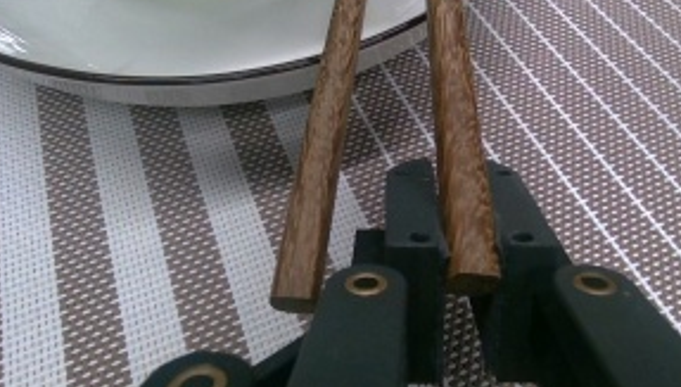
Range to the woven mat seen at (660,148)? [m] 0.13 m.
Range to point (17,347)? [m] 0.11 m.
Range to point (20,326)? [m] 0.11 m.
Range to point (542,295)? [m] 0.07 m.
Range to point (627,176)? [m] 0.13 m.
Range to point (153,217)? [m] 0.13 m.
